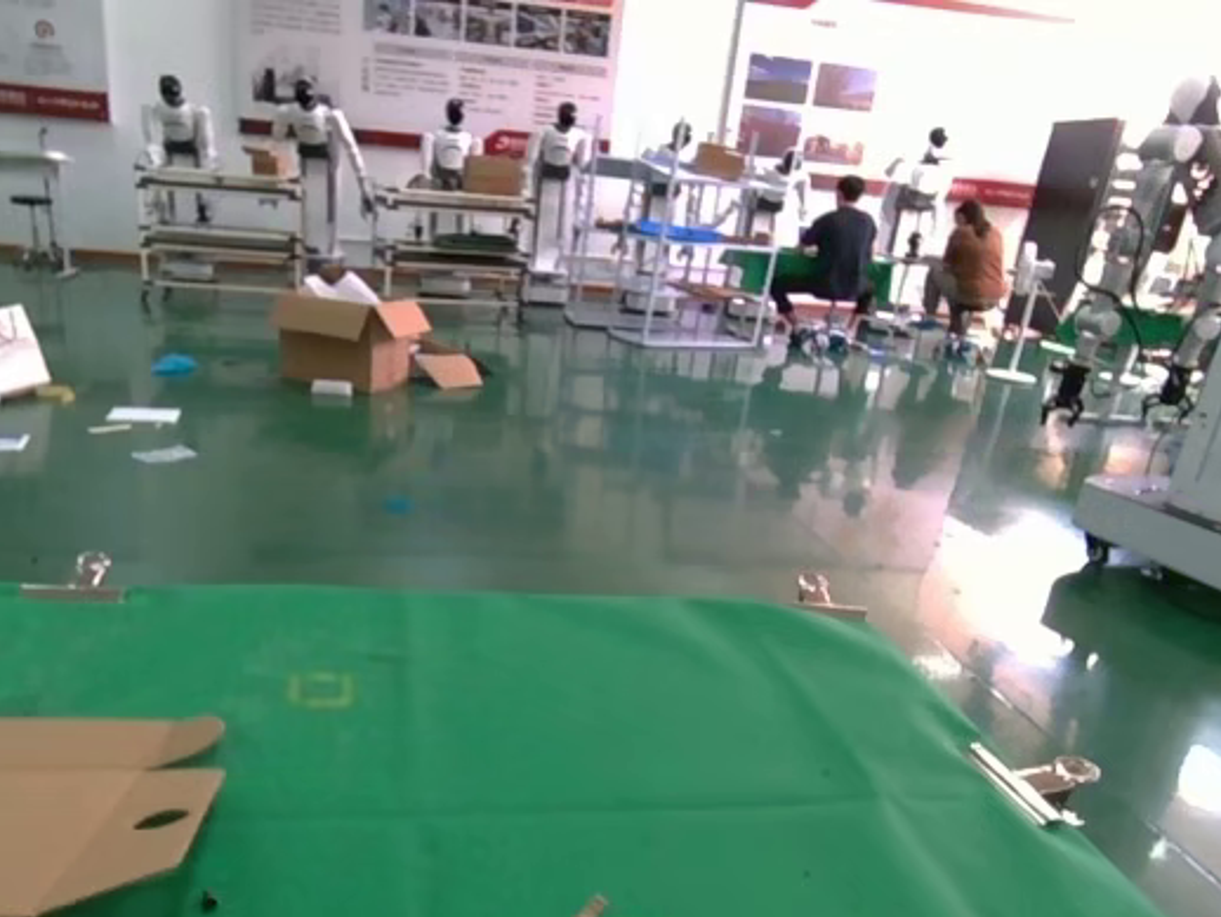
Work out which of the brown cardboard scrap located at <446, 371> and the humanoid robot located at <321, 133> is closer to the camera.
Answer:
The brown cardboard scrap is in front.
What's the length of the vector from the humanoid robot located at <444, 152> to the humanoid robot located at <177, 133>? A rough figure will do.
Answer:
Around 1664 millimetres, point to point.
